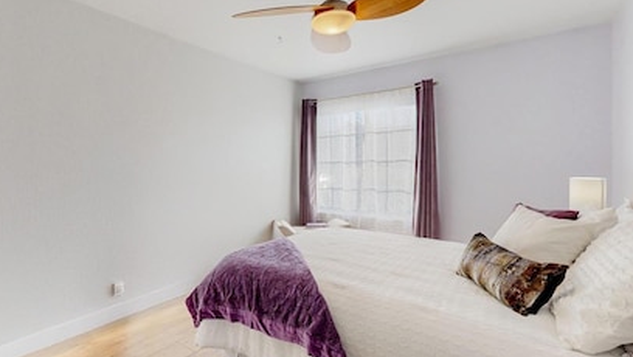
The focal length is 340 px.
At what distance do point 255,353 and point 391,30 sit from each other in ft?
8.85

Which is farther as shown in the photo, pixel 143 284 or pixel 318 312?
pixel 143 284

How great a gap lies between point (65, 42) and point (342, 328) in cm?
256

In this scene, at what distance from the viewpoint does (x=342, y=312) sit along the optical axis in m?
1.59

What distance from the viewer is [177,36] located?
2920 millimetres

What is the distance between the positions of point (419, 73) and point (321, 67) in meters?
1.08

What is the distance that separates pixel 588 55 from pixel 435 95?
1.20 metres

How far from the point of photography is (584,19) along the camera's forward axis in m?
3.07

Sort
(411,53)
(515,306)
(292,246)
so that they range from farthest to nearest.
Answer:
1. (411,53)
2. (292,246)
3. (515,306)

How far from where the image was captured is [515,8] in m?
2.79

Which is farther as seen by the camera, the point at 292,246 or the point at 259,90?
the point at 259,90

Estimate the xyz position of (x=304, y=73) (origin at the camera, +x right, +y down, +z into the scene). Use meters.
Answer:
(-0.20, -1.34, 4.35)

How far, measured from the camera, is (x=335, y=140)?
4.57 metres

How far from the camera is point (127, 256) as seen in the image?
8.73 ft

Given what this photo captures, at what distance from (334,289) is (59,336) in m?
2.03

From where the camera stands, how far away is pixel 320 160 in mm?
4708

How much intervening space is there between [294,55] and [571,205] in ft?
8.68

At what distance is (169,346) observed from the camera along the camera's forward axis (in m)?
2.26

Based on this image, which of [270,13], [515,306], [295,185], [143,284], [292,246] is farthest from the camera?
[295,185]

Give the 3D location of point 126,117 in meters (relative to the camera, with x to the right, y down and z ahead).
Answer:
(-1.59, -0.51, 2.60)

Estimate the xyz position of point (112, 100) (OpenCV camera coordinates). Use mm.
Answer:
(-1643, -627, 2488)

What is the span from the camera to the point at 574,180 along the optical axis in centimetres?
281

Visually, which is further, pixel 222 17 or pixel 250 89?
pixel 250 89
